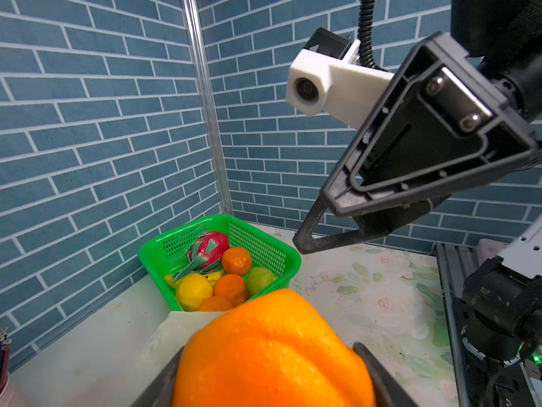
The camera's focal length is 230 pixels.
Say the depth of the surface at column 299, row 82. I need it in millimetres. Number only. 166
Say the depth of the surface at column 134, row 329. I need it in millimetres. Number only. 471
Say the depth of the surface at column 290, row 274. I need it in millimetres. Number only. 435
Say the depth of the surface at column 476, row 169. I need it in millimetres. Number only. 93
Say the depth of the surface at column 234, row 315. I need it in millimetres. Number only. 66
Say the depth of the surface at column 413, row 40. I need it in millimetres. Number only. 520
